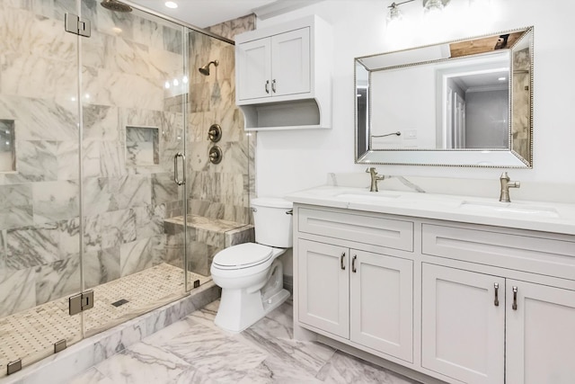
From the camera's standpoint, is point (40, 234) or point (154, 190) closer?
point (40, 234)

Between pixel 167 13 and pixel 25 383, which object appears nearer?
pixel 25 383

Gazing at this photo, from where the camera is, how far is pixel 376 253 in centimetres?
176

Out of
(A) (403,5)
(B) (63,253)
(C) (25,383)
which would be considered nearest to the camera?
(C) (25,383)

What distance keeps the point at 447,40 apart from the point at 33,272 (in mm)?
3213

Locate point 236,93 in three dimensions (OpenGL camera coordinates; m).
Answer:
(-0.40, 0.79, -2.69)

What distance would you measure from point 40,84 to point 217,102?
4.35ft

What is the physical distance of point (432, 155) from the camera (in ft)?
6.89

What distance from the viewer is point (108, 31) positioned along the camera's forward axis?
8.71ft

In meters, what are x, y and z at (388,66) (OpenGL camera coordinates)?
(0.67, 0.83, -2.23)

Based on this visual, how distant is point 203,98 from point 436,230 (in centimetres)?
235

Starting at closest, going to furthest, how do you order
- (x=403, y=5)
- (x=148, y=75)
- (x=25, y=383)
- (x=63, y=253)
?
1. (x=25, y=383)
2. (x=403, y=5)
3. (x=63, y=253)
4. (x=148, y=75)

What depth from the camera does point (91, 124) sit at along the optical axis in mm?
2707

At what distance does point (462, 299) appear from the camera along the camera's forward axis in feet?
5.01

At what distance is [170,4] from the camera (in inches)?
108

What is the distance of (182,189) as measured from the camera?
2889mm

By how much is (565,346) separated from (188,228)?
2551 mm

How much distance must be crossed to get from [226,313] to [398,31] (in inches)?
86.1

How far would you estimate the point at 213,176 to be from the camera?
3.17m

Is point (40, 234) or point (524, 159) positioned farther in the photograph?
point (40, 234)

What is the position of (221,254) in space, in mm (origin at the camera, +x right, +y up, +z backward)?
(-463, -441, -2363)

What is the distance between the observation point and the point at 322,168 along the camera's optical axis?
2.56 m

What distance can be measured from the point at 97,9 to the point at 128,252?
194cm
